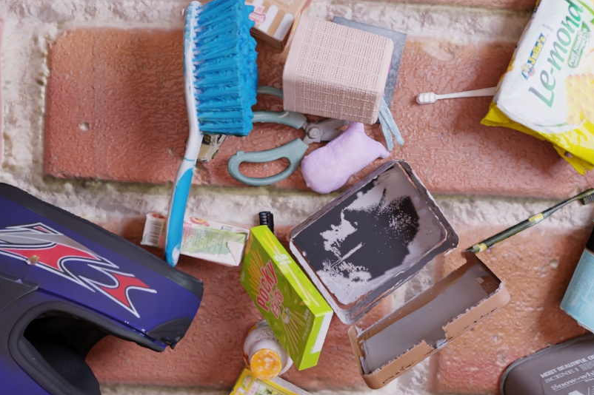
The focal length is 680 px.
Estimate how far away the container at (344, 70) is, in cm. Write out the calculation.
Edges: (285, 60), (385, 84)
Real size: about 11.9 cm
Size in the image = sqrt((385 - 285)^2 + (84 - 60)^2) = 103 px
Distance = focal length * real size / size in the image = 680 * 11.9 / 103 = 78.6 cm
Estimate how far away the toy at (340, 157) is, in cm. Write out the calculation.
Edges: (307, 186), (378, 141)
Real size: about 10.4 cm
Size in the image = sqrt((378 - 307)^2 + (186 - 141)^2) = 84 px
Distance = focal length * real size / size in the image = 680 * 10.4 / 84 = 84.2 cm
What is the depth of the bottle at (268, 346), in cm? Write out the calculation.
Edges: (251, 327), (283, 373)
Real size: about 6.7 cm
Size in the image = sqrt((283 - 251)^2 + (373 - 327)^2) = 56 px
Distance = focal length * real size / size in the image = 680 * 6.7 / 56 = 81.4 cm
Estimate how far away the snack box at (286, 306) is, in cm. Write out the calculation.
Edges: (248, 237), (321, 350)
Real size: about 15.5 cm
Size in the image = sqrt((321 - 248)^2 + (350 - 237)^2) = 135 px
Distance = focal length * real size / size in the image = 680 * 15.5 / 135 = 78.1 cm
